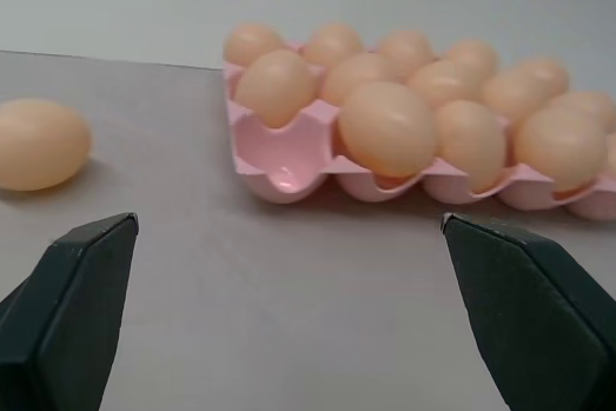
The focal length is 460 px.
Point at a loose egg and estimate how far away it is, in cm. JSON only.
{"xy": [30, 144], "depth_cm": 18.1}
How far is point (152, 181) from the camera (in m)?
0.215
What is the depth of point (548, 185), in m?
0.214
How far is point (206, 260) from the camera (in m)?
0.183
